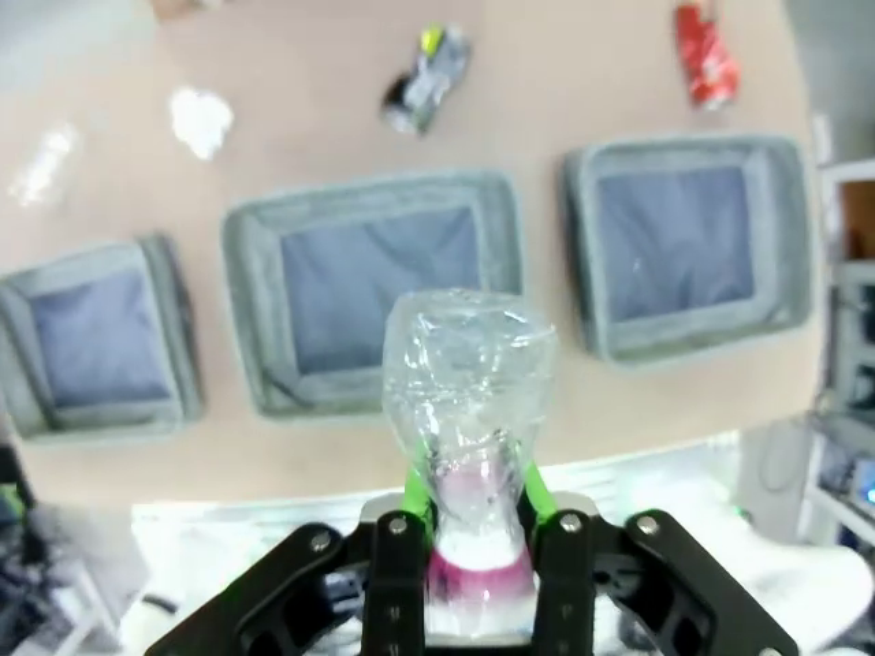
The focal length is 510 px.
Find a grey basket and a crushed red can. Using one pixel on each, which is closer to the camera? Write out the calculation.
Grey basket: pixel (320, 260), depth ≈ 52.1 cm
Crushed red can: pixel (712, 71), depth ≈ 44.6 cm
Compare the depths: 44.6 < 52.1
Closer: crushed red can
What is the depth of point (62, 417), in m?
0.55
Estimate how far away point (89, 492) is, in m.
0.58
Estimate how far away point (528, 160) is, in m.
0.51
